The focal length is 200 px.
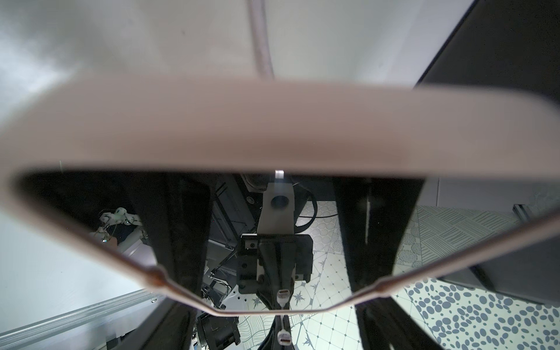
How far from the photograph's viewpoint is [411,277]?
6.5 cm

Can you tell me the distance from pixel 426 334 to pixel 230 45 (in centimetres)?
10.5

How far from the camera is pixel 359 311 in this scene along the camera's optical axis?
0.285 feet

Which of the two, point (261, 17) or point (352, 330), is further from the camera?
point (352, 330)

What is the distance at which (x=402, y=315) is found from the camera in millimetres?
66

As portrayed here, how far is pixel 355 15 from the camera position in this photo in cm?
7.8

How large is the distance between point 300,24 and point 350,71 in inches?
1.79

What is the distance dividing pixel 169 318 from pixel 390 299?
8.0cm

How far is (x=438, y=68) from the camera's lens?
0.126 m

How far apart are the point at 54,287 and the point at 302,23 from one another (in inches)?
9.67

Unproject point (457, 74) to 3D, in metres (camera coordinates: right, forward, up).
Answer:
(0.107, 0.116, 0.054)

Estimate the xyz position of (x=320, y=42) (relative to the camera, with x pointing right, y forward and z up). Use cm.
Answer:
(1.8, 8.1, 5.0)

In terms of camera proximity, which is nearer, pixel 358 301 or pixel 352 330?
pixel 358 301

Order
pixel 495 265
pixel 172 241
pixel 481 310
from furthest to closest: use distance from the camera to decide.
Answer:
pixel 481 310 > pixel 495 265 > pixel 172 241

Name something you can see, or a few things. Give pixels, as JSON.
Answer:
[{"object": "connector", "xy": [283, 333]}]

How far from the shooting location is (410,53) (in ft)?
0.385

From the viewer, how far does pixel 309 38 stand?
77 mm

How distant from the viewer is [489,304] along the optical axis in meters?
0.551
